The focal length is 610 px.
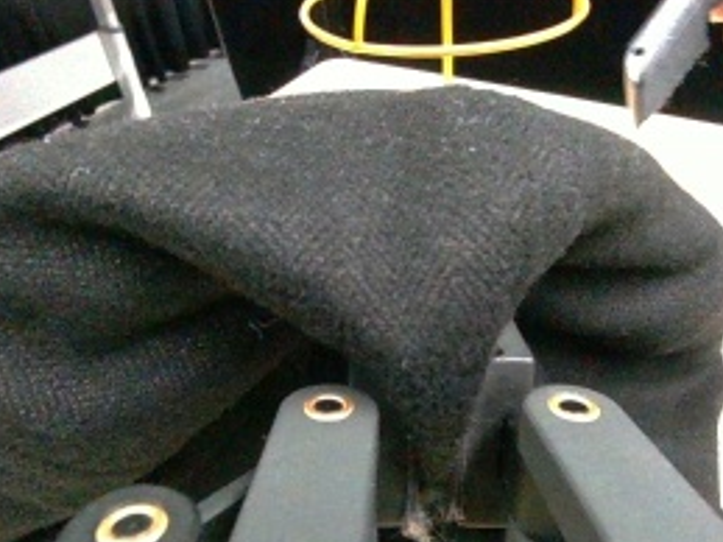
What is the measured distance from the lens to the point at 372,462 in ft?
0.22

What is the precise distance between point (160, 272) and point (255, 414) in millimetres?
42

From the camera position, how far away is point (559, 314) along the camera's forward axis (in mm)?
110

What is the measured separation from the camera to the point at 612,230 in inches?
3.70

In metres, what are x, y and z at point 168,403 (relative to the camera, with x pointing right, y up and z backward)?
(-0.029, -0.020, -0.090)

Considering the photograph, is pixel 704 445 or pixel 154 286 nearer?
pixel 154 286

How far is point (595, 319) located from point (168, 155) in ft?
0.25

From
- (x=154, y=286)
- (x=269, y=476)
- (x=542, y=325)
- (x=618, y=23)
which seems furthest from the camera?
(x=618, y=23)

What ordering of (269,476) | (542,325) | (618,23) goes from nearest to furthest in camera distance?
(269,476), (542,325), (618,23)

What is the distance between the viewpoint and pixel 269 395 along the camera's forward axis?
0.379 ft

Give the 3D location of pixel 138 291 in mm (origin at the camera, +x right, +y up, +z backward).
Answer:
(-31, -3, -83)

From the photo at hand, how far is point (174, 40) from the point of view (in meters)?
2.41

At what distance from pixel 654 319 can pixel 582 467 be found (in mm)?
53

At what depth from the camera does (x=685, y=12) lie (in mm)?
188

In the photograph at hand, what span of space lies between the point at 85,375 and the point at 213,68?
2.58 m

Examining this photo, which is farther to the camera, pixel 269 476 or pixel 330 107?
pixel 330 107

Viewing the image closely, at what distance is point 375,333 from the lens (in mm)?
74

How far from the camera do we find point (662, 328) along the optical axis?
0.11 m

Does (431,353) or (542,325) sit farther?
(542,325)

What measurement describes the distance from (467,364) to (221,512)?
34mm

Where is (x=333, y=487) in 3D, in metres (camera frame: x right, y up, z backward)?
(-0.003, -0.022, -0.061)

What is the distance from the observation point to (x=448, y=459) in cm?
8.1

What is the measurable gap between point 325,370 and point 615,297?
0.05 m
